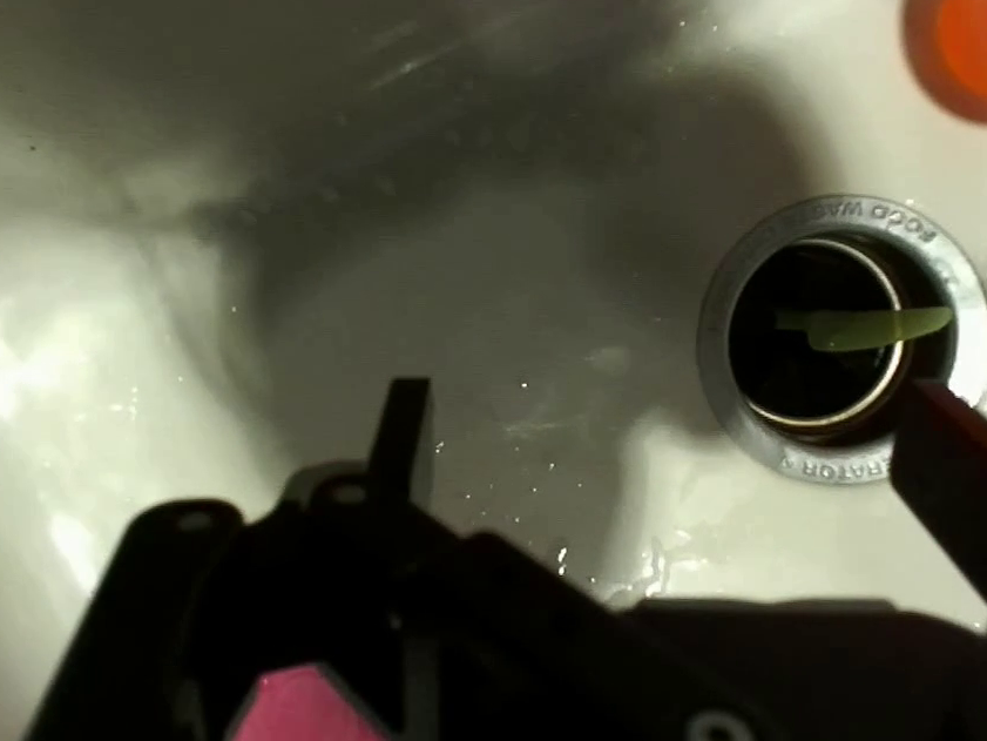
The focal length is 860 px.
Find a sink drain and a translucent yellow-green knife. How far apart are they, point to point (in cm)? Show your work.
Sink drain: at (723, 349), depth: about 33.7 cm
Translucent yellow-green knife: at (866, 330), depth: about 33.7 cm
Gap across the image: about 5.6 cm
Depth gap = 33.7 - 33.7 = 0.0 cm
Total distance = sqrt(gap across the image^2 + depth gap^2) = sqrt(5.6^2 + 0.0^2) = 5.6 cm
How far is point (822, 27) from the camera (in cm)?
32.4
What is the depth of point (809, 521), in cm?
33.8
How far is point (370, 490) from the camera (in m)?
0.116
